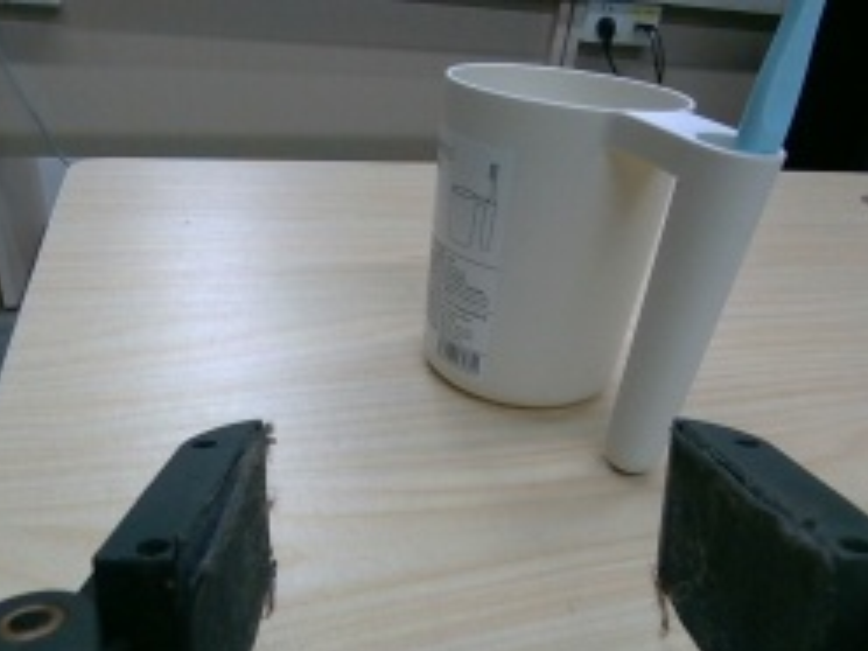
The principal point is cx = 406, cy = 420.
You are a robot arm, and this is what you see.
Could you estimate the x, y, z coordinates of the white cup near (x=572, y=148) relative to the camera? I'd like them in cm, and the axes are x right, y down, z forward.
(4.5, -7.4, 20.7)
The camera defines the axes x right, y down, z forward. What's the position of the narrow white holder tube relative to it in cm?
(7.4, -5.7, 17.8)
